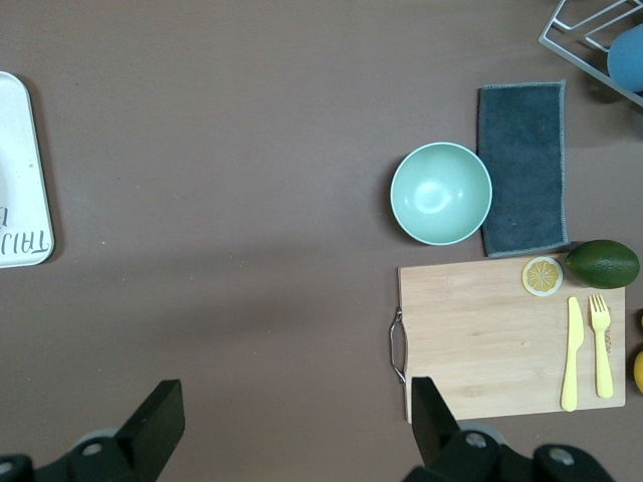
### what is distance of the spot at pixel x=88, y=383 to the camera
(in centimeters)
57.2 cm

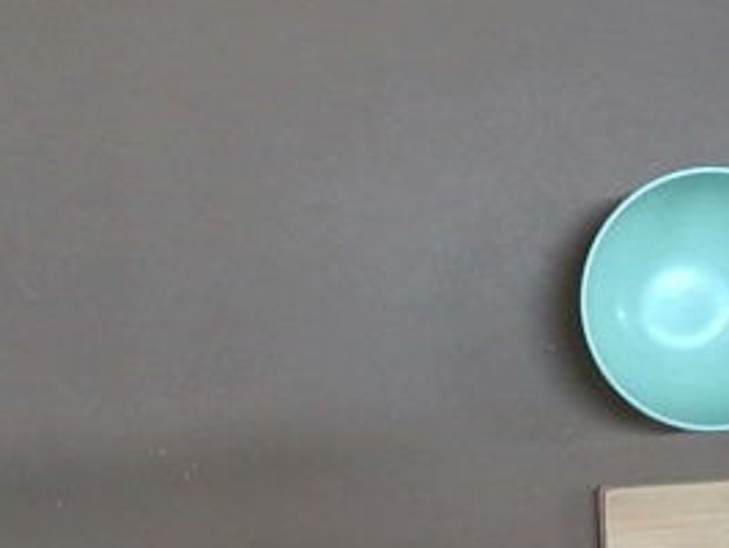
### what is distance of the spot at pixel x=6, y=242 to the camera
(in centimeters)
59.0 cm

